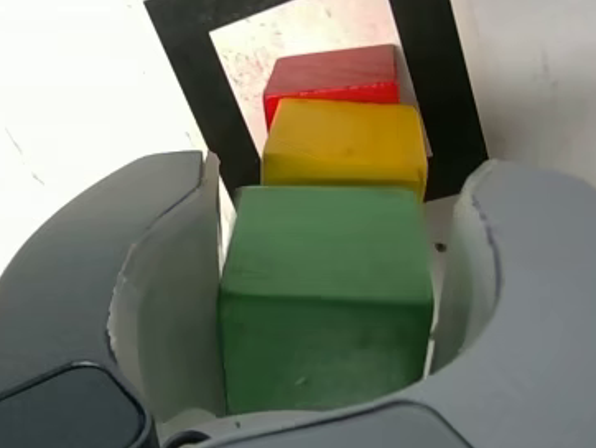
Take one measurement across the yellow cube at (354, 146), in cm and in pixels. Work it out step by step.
Real size ~ 4.0 cm
Edge pixels: (268, 138), (426, 153)
Apparent size = sqrt((426 - 268)**2 + (153 - 138)**2) = 159 px
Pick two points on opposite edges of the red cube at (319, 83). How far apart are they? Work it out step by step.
Real size ~ 4.1 cm
Edge pixels: (264, 94), (395, 69)
Apparent size = sqrt((395 - 264)**2 + (94 - 69)**2) = 133 px
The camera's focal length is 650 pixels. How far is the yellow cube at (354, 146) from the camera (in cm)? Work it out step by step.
Depth = focal length * real size / apparent size = 650 * 4.0 / 159 = 16.4 cm
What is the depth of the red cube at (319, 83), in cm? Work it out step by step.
Depth = focal length * real size / apparent size = 650 * 4.1 / 133 = 20.0 cm
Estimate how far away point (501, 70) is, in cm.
21.5
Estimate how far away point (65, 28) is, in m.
0.238
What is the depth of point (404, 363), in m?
0.119
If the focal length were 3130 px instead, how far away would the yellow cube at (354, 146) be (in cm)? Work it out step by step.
Depth = focal length * real size / apparent size = 3130 * 4.0 / 159 = 78.7 cm
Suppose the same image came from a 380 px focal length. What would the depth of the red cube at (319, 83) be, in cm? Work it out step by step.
Depth = focal length * real size / apparent size = 380 * 4.1 / 133 = 11.7 cm
